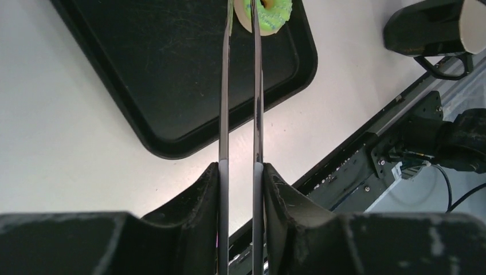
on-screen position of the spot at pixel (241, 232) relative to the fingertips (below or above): below
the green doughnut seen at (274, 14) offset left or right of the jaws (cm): right 3.6
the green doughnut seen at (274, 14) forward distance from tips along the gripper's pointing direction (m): 0.202
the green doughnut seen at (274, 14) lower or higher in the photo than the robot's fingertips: higher
